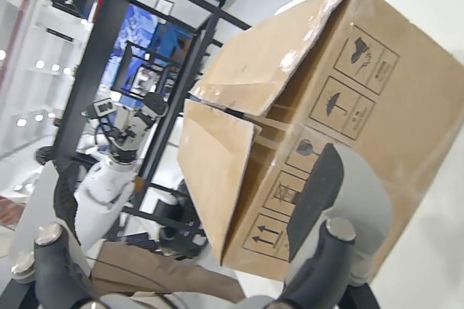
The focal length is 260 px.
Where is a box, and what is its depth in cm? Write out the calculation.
Location: (337, 67)
Opposite edges: (226, 266), (398, 12)
Span in the image = sqrt((398 - 226)**2 + (266 - 12)**2) = 307 px
Actual span ~ 24.1 cm
Depth = focal length * actual span / span in the image = 260 * 24.1 / 307 = 20.4 cm
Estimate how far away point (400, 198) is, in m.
0.23
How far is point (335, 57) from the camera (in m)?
0.18
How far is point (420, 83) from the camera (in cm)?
20.1
